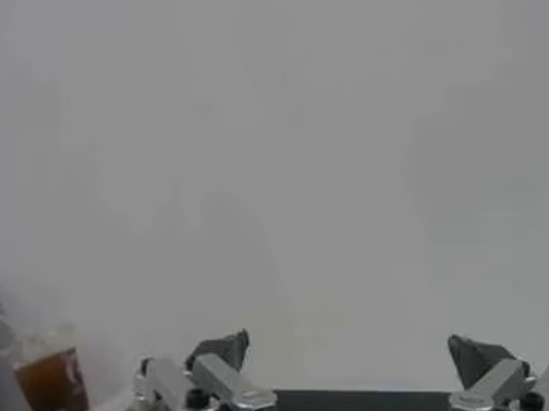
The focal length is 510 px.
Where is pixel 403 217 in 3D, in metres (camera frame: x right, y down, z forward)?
(0.180, 0.017, 0.693)

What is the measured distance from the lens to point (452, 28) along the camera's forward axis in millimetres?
678

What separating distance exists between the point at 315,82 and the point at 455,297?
35.8 centimetres

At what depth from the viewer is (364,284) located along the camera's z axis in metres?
0.704

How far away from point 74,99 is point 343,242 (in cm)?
44.7

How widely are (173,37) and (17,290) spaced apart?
45.0 cm

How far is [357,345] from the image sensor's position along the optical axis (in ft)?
2.312

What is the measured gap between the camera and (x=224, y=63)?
740 millimetres

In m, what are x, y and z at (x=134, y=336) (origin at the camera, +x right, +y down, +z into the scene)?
(-0.206, 0.196, 0.776)

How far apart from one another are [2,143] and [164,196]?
26.6 cm

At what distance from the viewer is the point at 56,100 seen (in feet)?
2.604

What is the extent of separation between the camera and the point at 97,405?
75.5cm

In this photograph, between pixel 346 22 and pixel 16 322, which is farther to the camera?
pixel 16 322

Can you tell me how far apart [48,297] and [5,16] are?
42.3 centimetres

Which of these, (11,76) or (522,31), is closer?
(522,31)

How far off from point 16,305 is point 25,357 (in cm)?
12.1

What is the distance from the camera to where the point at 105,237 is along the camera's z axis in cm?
78.4

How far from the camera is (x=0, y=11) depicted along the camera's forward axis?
804 mm

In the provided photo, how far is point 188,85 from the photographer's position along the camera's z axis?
751 mm

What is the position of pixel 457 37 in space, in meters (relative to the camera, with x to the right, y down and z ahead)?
(0.250, -0.229, 0.677)

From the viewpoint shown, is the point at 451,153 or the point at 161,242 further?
the point at 161,242
